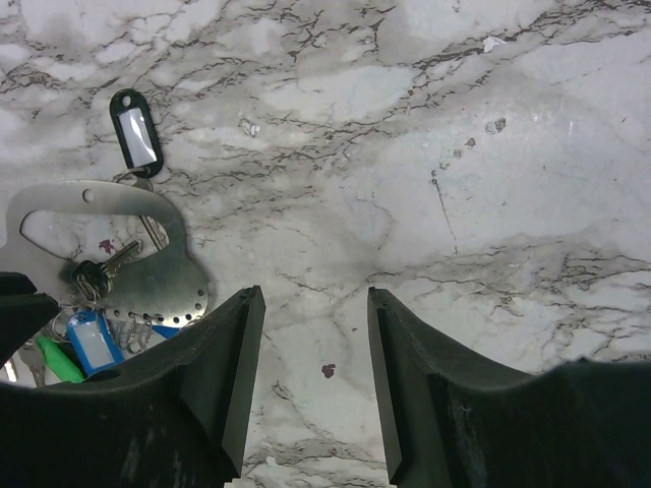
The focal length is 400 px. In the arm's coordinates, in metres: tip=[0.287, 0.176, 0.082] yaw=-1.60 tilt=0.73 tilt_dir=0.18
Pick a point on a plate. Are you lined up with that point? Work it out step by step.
Plate: pixel (112, 238)
Where the gripper would land if lowered straight down: (342, 262)
Offset right in the image ≈ -0.139 m
Offset up in the image ≈ 0.012 m
Image right, in the arm's axes = (cos(yaw), sin(yaw)) = (cos(-1.60), sin(-1.60)) = (-0.029, -1.000)
Image up, in the arm's axes = (-sin(yaw), cos(yaw)) = (1.000, -0.029)
Move = offset right * image right + offset up * image up = -0.139 * (-0.029, -1.000) + 0.012 * (1.000, -0.029) = (0.016, 0.139) m
Target = tip + move = (0.287, 0.176) + (0.016, 0.139) = (0.303, 0.315) m
Distance to move = sqrt(0.016^2 + 0.139^2) = 0.140 m
Lined up (within 0.02 m)? 0.140 >= 0.02, so no
